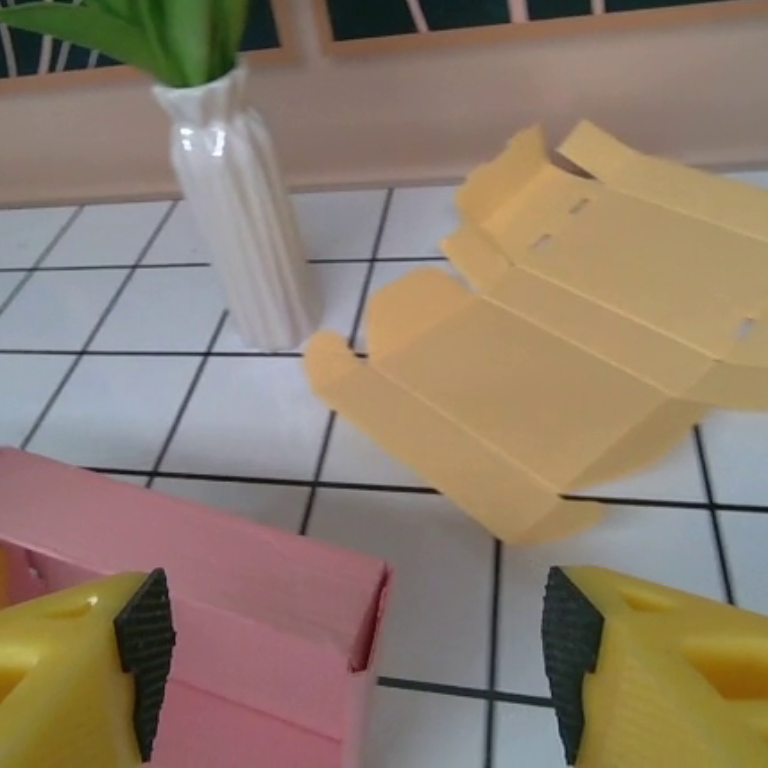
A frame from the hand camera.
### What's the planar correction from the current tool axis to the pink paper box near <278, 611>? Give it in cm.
Left by 2.0cm / down by 8.5cm.

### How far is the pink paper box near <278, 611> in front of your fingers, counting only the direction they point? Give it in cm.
Approx. 7.8cm.

